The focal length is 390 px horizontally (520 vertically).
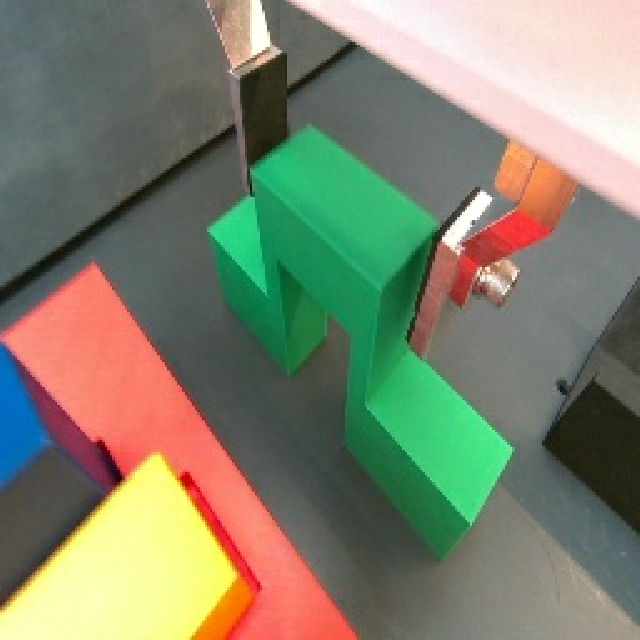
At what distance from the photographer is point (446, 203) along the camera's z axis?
0.908ft

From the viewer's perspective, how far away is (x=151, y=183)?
295 millimetres

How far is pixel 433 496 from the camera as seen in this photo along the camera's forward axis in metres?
0.149

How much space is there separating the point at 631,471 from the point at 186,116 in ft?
1.018

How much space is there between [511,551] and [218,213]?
0.756ft

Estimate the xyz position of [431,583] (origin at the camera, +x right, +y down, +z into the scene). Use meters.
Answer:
(0.052, 0.085, 0.169)

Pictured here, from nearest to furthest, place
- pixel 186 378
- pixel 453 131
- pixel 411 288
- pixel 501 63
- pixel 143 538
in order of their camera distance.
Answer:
pixel 501 63
pixel 143 538
pixel 411 288
pixel 186 378
pixel 453 131

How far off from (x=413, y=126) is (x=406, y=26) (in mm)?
271

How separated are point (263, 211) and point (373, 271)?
51mm

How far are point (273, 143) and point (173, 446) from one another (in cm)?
10.1

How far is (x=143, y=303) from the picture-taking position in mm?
243

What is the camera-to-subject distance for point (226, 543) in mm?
132

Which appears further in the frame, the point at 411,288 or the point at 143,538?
the point at 411,288

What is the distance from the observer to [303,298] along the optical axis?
188mm

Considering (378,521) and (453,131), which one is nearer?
(378,521)

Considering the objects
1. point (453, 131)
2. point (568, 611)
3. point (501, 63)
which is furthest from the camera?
point (453, 131)

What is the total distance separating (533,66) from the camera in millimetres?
59

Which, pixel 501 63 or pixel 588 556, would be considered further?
pixel 588 556

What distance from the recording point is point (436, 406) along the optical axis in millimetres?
157

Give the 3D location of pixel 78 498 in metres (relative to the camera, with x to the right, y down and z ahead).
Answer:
(-0.061, 0.035, 0.102)

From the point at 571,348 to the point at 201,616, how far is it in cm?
21.9

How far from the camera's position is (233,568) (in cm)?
10.0

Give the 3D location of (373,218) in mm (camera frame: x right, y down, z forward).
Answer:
(20, -25, 128)
